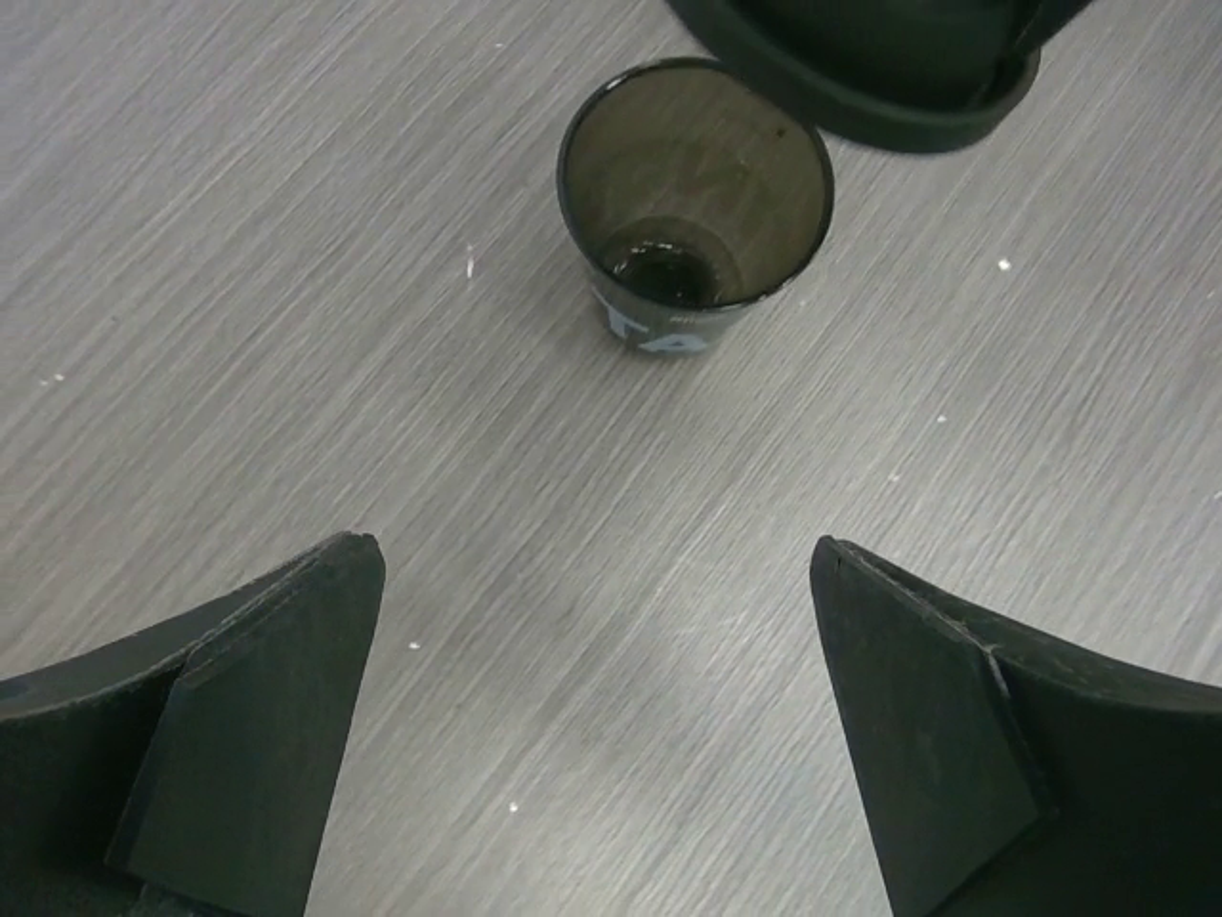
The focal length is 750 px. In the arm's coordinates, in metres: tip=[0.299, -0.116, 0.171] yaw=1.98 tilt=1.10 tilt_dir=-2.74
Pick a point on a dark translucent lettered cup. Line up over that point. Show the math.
Dark translucent lettered cup: at (694, 186)
Going straight down, the gripper lands at: (594, 592)
Gap right in the picture ≈ 0.038 m
Gap up in the picture ≈ 0.153 m
Picture right, in the arm's axes = (cos(yaw), sin(yaw)) = (cos(1.98), sin(1.98)) = (-0.398, 0.917)
Picture up, in the arm's axes = (-sin(yaw), cos(yaw)) = (-0.917, -0.398)
Move = gap right × picture right + gap up × picture up = 0.038 × (-0.398, 0.917) + 0.153 × (-0.917, -0.398) = (-0.155, -0.026) m
Goal = tip + move = (0.299, -0.116) + (-0.155, -0.026) = (0.144, -0.142) m
Distance to move = √((-0.155)² + (-0.026)²) = 0.157 m
Lined up to begin with (within 0.02 m)? 0.157 ≥ 0.02, so no
